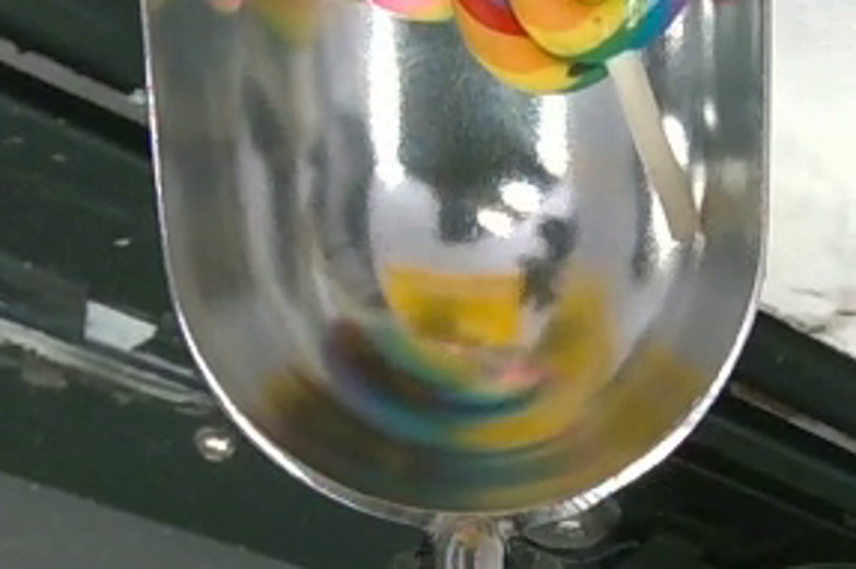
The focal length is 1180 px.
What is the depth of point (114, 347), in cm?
28.8
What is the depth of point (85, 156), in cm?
24.6
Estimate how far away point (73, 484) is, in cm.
32.7
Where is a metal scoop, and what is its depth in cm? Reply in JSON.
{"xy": [442, 272], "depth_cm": 12.3}
